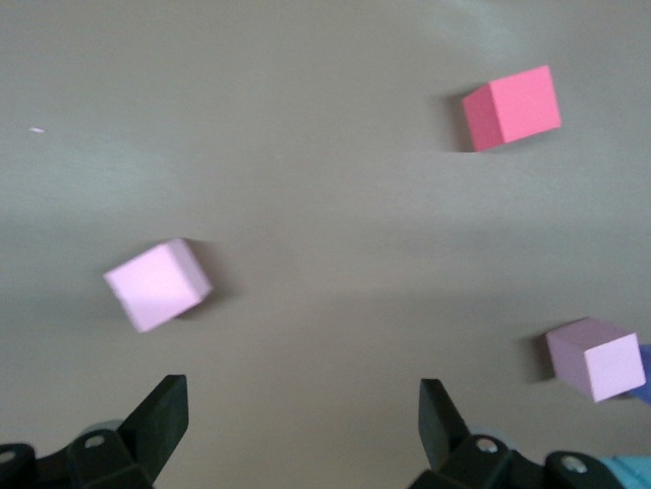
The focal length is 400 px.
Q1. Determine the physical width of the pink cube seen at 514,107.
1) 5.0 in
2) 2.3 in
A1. 2

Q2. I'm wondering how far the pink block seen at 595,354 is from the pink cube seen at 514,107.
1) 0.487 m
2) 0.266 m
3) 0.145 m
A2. 2

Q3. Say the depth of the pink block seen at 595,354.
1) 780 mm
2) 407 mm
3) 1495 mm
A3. 2

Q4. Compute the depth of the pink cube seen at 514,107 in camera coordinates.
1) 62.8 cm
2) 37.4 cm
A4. 2

